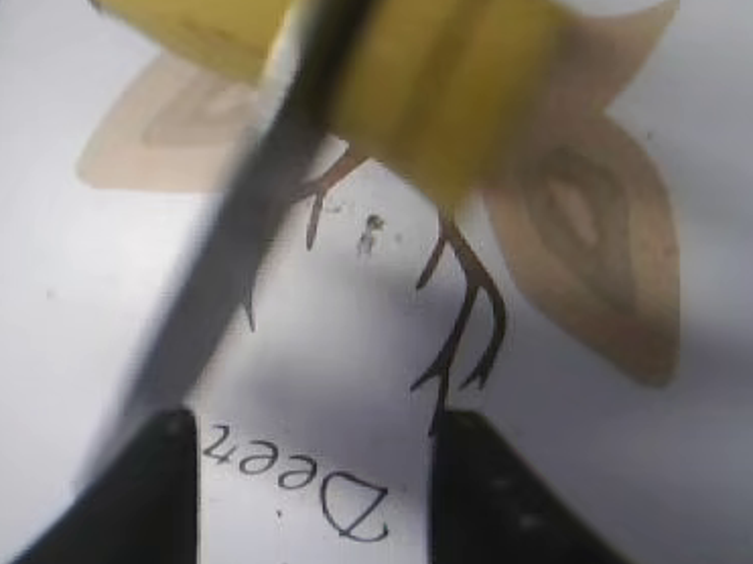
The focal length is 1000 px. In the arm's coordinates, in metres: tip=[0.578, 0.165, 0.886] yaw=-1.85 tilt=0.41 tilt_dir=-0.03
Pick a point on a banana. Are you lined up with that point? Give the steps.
Banana: pixel (453, 72)
Spot straight below the gripper: (352, 376)
Error right in the image ~ 0.020 m
Error up in the image ~ 0.063 m
Image right, in the arm's axes = (cos(yaw), sin(yaw)) = (cos(-1.85), sin(-1.85)) = (-0.276, -0.961)
Image up, in the arm's axes = (-sin(yaw), cos(yaw)) = (0.961, -0.276)
Move = error right * image right + error up * image up = 0.020 * (-0.276, -0.961) + 0.063 * (0.961, -0.276) = (0.055, -0.037) m
Goal = tip + move = (0.578, 0.165) + (0.055, -0.037) = (0.633, 0.128) m
Distance to move = sqrt(0.055**2 + (-0.037)**2) = 0.066 m
Lined up (within 0.02 m)? 0.066 >= 0.02, so no
